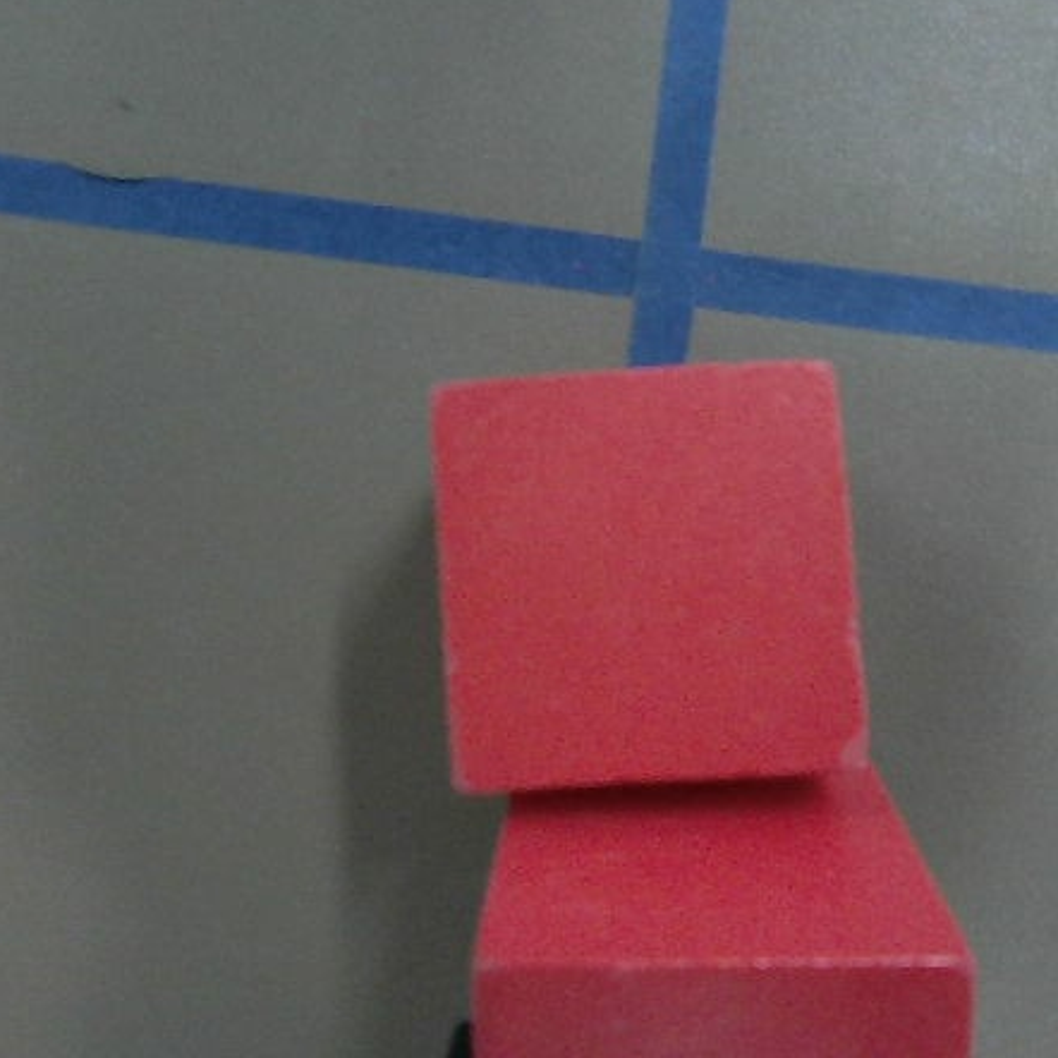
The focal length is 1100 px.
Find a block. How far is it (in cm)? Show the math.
Pixel: (647, 585)
Edge pixels: (634, 369), (660, 782)
Span in the image = sqrt((660 - 634)**2 + (782 - 369)**2) = 414 px
True span ~ 5.0 cm
Depth = focal length * true span / span in the image = 1100 * 5.0 / 414 = 13.3 cm
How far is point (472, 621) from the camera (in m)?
0.135
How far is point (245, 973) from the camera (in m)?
0.180
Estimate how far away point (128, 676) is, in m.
0.183
